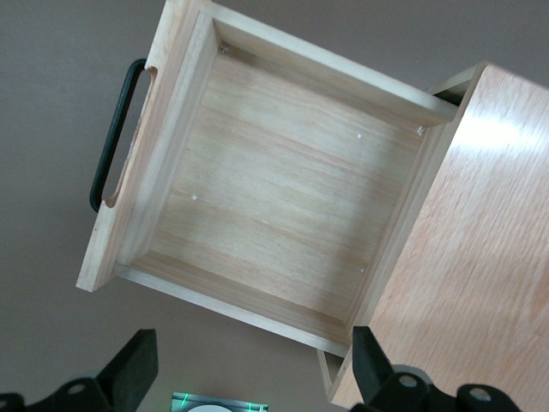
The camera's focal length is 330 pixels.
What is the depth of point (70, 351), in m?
0.655
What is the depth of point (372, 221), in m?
0.407
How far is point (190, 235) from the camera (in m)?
0.408
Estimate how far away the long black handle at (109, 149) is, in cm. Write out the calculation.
Real size: about 15.7 cm
Opposite edges: (92, 205), (139, 59)
Size in the image = sqrt((139 - 92)^2 + (205 - 59)^2) = 153 px
Depth = focal length * real size / size in the image = 330 * 15.7 / 153 = 33.9 cm
